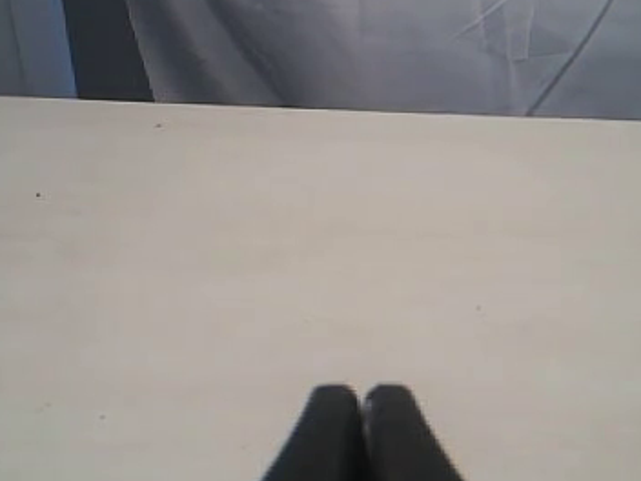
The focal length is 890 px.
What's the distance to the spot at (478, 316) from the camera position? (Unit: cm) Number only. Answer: 46.1
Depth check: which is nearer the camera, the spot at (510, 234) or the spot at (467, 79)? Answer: spot at (510, 234)
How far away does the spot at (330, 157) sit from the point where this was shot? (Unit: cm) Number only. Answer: 61.6
